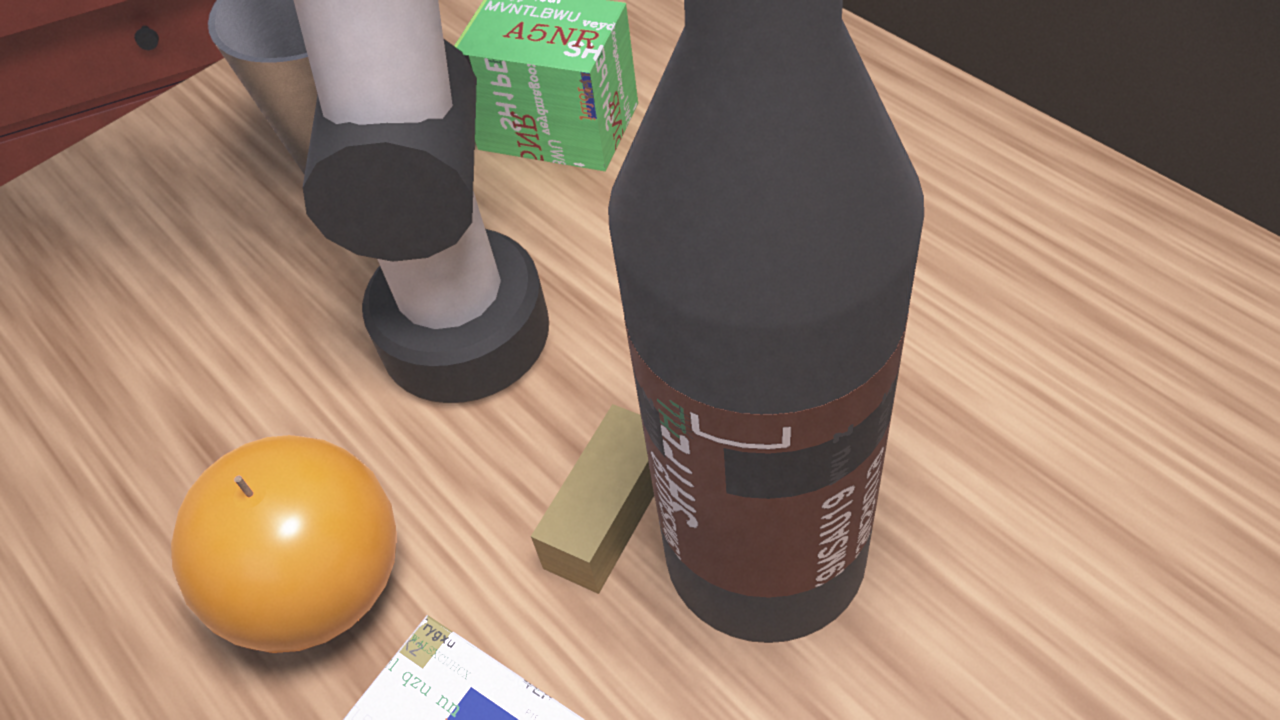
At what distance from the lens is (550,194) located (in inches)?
21.11

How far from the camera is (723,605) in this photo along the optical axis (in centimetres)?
37.6

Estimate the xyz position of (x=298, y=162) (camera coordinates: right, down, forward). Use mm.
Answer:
(-167, -96, 535)

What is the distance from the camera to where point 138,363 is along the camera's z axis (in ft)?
1.63

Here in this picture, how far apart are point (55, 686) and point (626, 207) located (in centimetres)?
30.8

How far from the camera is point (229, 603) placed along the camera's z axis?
1.184ft

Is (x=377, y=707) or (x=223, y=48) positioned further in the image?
(x=223, y=48)

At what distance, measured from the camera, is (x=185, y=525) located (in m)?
0.37

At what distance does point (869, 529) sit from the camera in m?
0.36

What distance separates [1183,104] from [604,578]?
1.052ft

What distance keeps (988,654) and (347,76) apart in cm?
29.0

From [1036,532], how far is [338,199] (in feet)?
0.92

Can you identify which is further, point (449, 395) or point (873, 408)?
point (449, 395)

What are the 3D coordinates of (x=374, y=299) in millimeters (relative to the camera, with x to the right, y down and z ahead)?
(-111, -25, 460)

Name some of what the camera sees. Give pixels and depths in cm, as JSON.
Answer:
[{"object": "block", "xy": [598, 504], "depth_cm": 40.2}]

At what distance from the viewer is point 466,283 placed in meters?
0.43

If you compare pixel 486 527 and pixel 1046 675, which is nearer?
pixel 1046 675

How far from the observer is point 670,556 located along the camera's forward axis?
0.39 metres
